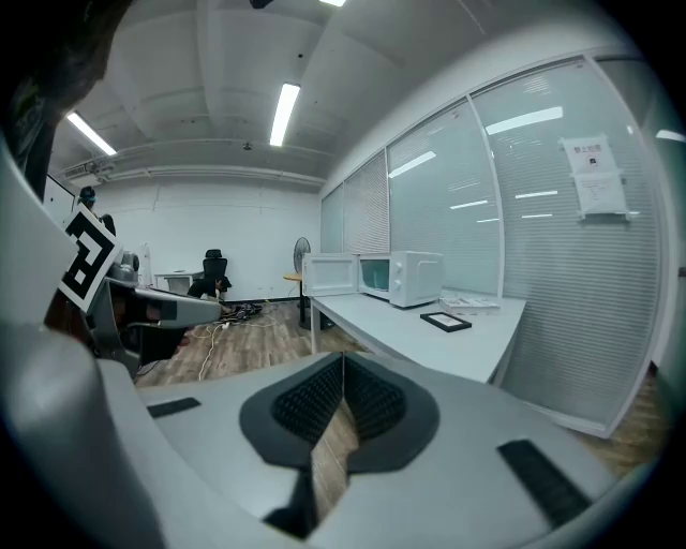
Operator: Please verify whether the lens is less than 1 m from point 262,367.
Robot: No
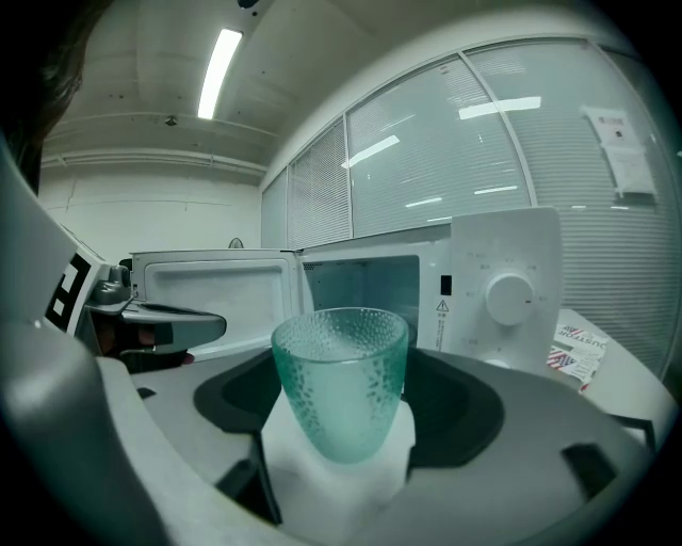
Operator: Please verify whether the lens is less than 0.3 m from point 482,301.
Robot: Yes
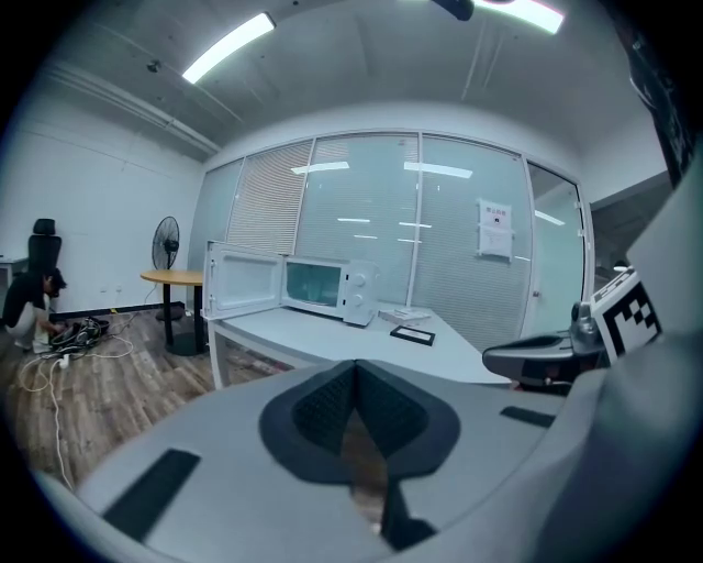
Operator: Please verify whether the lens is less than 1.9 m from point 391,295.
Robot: Yes
